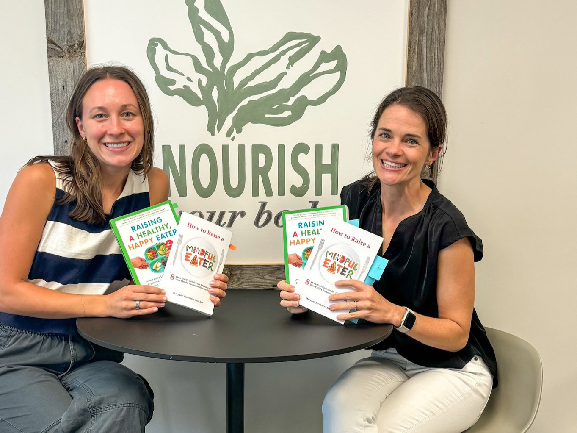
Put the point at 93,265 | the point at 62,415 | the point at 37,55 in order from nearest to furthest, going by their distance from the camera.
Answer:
the point at 62,415, the point at 93,265, the point at 37,55

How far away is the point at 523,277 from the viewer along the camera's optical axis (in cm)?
247

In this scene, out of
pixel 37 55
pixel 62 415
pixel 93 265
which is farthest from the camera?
pixel 37 55

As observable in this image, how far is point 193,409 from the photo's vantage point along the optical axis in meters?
2.41

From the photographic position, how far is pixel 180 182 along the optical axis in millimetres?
2208

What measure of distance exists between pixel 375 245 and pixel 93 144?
98 centimetres

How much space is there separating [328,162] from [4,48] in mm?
1478

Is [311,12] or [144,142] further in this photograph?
[311,12]

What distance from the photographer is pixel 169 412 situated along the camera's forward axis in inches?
94.4

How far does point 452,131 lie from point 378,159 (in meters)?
0.71

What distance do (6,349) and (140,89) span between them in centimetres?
96

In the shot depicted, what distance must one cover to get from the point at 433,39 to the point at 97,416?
1.94 metres

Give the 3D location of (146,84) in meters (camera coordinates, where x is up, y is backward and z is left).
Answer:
(0.56, -2.14, 0.61)

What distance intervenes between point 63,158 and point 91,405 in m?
0.83

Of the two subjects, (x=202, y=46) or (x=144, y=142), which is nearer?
(x=144, y=142)

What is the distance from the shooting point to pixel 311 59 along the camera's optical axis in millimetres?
2192

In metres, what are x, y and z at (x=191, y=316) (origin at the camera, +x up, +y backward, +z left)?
(-0.33, -1.65, 0.32)

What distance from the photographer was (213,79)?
2.17m

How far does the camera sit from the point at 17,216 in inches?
61.0

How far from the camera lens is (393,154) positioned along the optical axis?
5.68ft

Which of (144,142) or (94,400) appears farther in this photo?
(144,142)

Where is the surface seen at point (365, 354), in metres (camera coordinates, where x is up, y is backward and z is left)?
(-0.66, -2.45, -0.36)

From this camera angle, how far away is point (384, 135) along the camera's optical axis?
1.78 meters
